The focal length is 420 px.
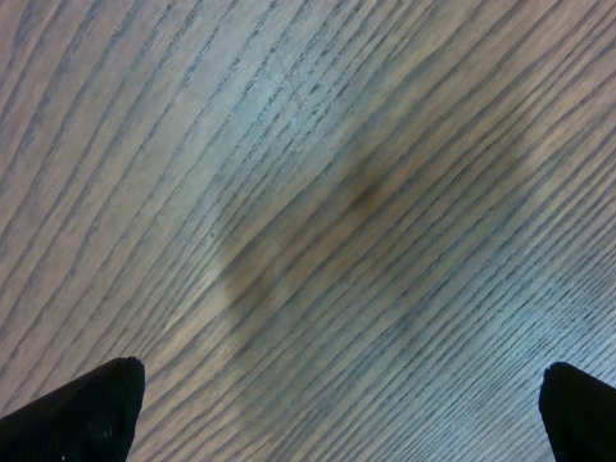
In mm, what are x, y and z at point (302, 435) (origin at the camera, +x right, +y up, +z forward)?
(-2, -93, 190)

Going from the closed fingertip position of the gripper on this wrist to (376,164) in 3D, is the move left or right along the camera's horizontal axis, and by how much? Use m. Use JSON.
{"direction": "right", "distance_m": 0.019}

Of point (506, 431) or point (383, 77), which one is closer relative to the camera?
point (383, 77)

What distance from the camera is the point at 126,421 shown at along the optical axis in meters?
0.09

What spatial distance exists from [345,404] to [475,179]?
4.42 inches

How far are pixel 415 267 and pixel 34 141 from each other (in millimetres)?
163

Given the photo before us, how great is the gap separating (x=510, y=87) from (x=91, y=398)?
160 mm

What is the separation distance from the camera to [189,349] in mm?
187

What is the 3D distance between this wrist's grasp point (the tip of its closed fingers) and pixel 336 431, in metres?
0.11

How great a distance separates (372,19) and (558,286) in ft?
0.42

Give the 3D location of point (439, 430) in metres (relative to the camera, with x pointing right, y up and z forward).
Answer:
(0.059, -0.089, 0.181)

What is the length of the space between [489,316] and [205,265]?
0.12 metres

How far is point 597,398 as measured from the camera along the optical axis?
7.1 centimetres

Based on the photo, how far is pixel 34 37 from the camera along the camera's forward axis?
0.17 m

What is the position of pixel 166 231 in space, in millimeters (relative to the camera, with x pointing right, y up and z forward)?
(-58, 0, 178)

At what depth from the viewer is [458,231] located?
16.3 cm

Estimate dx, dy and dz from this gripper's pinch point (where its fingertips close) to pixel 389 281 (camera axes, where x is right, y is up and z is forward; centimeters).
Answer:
(2.6, 1.3, 7.6)

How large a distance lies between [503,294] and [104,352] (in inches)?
6.90

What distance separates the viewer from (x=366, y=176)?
0.536 feet

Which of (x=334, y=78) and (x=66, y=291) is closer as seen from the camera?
(x=334, y=78)

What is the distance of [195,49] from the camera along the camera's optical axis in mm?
162

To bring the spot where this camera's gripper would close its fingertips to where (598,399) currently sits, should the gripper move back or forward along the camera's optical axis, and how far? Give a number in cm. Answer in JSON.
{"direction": "back", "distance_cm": 2.4}

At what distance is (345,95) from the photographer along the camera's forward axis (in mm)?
158

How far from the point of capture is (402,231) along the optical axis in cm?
16.6
